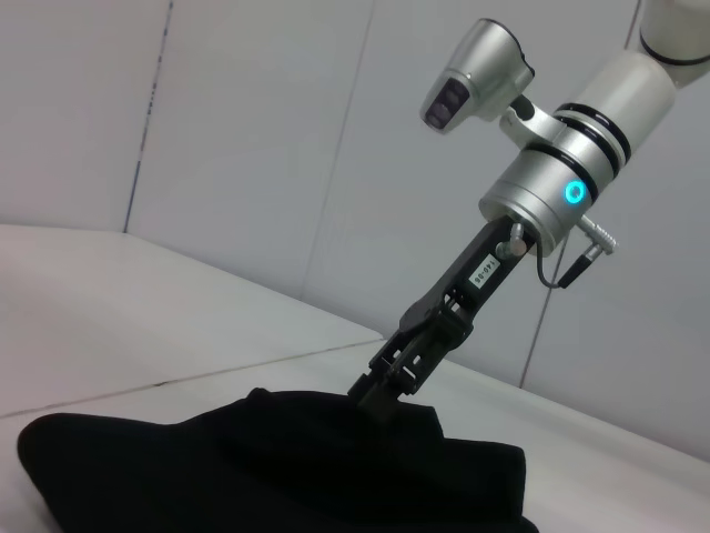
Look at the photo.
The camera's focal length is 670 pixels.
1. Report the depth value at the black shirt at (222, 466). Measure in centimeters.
44.9
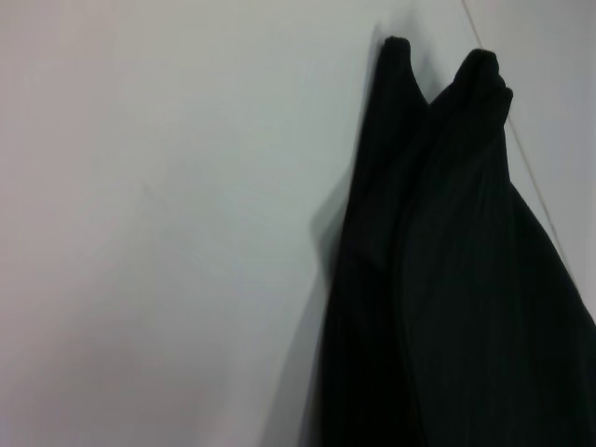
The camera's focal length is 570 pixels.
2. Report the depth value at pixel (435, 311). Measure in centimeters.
24.3
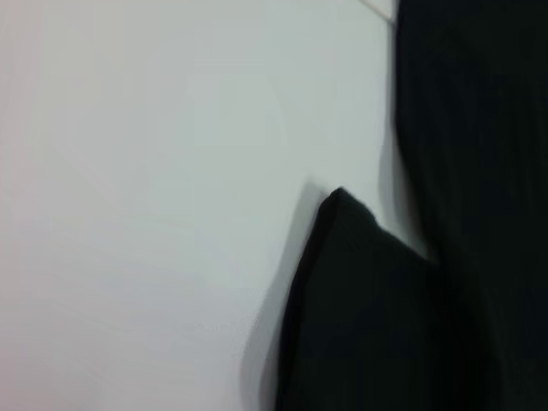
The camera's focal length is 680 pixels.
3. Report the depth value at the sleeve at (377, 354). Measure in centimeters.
26.1
